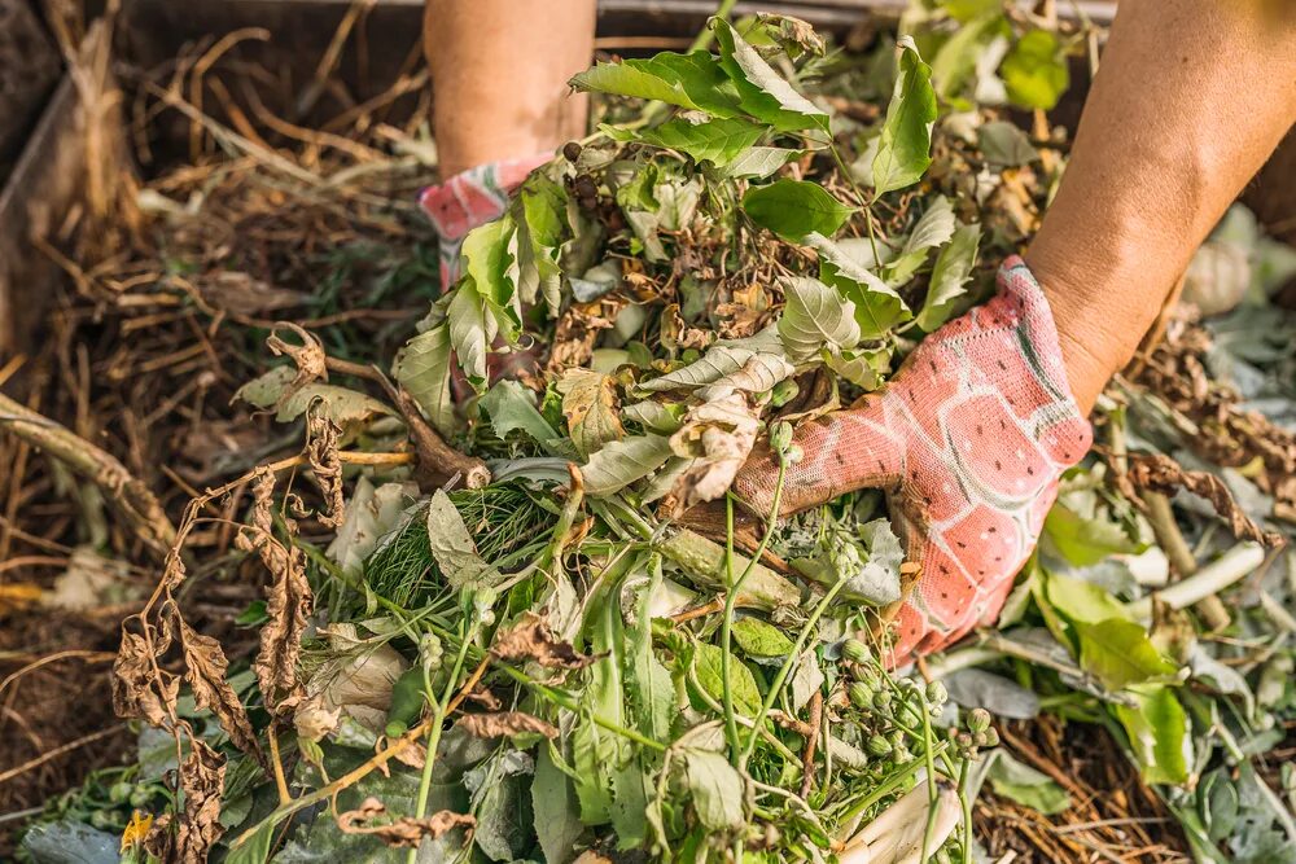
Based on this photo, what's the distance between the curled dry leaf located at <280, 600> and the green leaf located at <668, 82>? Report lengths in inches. Looks like 10.2 inches.
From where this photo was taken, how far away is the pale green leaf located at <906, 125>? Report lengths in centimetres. 57.9 centimetres or so.
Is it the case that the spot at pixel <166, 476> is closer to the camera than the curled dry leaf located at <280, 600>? no
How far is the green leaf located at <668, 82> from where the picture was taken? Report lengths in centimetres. Looks like 57.4 centimetres.
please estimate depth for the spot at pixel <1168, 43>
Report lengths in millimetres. 597 millimetres, roughly.
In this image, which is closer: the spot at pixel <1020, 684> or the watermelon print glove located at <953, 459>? The watermelon print glove located at <953, 459>, it seems.
